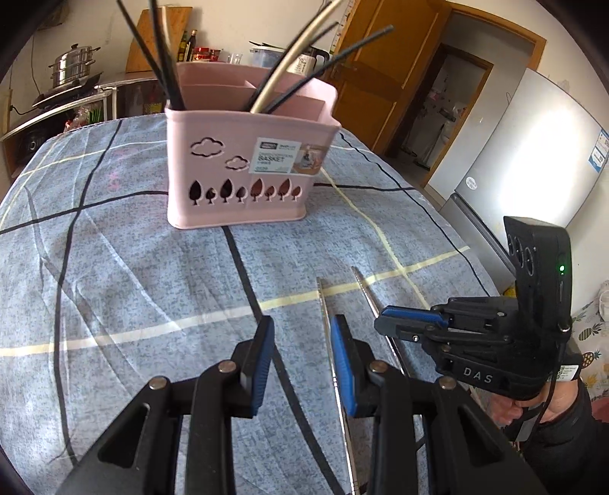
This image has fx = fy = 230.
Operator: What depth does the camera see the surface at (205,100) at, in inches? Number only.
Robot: 5.9
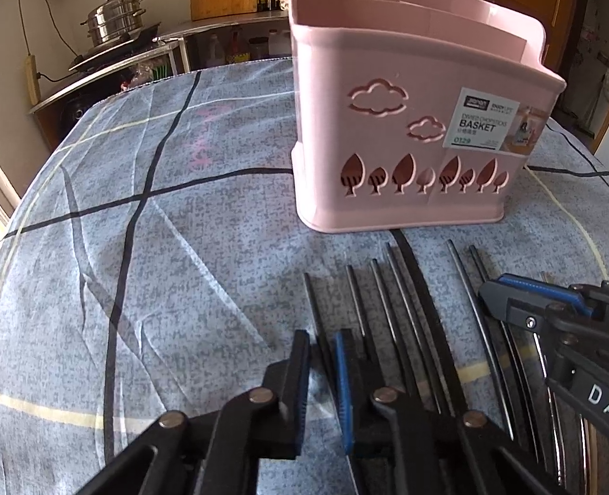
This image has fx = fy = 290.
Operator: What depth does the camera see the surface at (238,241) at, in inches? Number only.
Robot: 6.4
